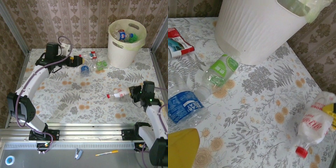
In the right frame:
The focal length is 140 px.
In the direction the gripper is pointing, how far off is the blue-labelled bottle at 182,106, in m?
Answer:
0.153
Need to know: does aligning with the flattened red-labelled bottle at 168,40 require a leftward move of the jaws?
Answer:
Yes
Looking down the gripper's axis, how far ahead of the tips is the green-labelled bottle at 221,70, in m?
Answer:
0.271
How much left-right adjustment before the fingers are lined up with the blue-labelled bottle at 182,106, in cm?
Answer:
left: 16.6
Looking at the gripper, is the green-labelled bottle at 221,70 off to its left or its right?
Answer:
left
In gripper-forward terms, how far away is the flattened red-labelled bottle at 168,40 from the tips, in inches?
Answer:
11.1
